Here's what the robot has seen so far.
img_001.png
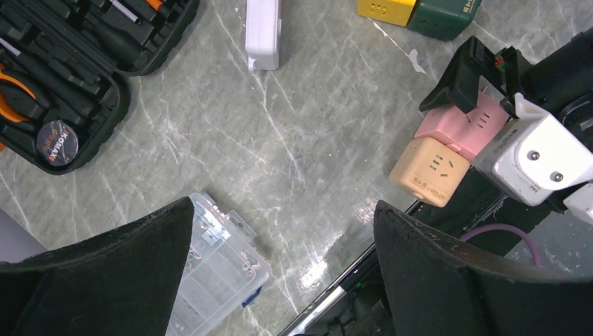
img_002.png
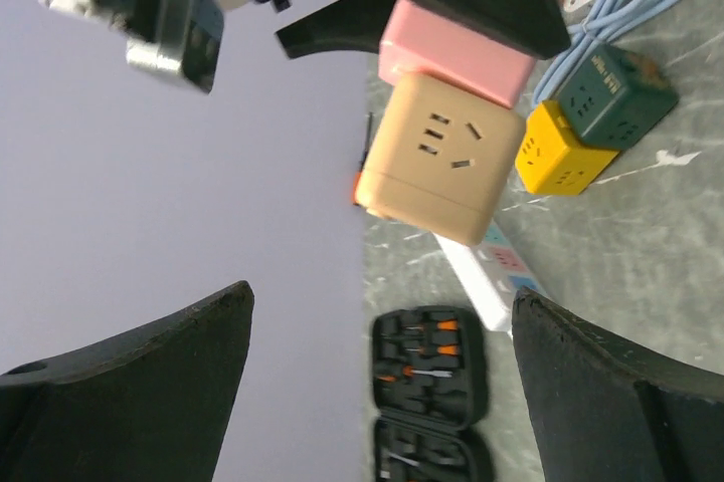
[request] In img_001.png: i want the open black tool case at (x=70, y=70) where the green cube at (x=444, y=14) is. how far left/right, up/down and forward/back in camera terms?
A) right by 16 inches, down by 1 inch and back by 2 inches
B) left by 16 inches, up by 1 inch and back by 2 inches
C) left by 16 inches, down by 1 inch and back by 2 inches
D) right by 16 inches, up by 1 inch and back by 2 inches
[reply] D)
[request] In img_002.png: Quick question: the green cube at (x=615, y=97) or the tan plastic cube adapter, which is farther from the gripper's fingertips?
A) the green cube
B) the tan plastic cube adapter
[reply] A)
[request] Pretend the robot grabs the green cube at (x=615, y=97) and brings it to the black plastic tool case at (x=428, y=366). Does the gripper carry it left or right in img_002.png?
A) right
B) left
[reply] B)
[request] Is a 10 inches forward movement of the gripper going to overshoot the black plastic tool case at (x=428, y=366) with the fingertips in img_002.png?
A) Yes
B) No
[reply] A)
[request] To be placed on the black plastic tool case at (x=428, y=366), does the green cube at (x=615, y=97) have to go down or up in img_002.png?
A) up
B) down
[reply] B)
